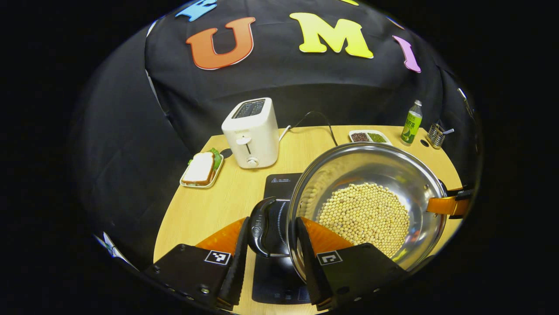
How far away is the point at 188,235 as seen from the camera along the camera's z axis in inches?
9.18

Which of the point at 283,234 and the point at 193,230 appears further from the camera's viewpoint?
the point at 193,230

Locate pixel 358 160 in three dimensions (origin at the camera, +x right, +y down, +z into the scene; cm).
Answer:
(12.2, 0.2, 18.8)

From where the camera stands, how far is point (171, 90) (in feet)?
1.318

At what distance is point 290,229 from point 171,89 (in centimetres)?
69.8

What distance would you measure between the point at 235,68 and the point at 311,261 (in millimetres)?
594

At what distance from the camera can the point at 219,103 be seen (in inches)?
19.32

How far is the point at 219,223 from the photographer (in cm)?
26.2

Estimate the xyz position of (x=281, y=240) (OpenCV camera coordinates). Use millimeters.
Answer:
(4, 139, 180)

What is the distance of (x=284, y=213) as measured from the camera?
0.723ft

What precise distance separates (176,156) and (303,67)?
716mm

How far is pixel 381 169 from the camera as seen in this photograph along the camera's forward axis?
0.190 meters

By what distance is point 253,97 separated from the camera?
0.487 meters

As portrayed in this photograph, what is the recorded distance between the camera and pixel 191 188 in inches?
13.63

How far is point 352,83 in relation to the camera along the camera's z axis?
42.6cm

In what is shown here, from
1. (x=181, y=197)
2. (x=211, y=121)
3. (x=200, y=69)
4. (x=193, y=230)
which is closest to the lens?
(x=193, y=230)

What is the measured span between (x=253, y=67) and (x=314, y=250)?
569 mm

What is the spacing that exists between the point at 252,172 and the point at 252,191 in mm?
70

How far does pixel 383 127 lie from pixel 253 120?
0.510 m

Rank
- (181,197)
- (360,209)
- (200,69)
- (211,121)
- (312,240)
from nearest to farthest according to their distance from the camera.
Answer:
(312,240)
(360,209)
(181,197)
(200,69)
(211,121)

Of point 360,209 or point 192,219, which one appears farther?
point 192,219

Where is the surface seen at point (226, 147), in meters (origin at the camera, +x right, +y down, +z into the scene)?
(-0.187, -0.051, 0.481)

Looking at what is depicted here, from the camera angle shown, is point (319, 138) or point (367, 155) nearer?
point (367, 155)
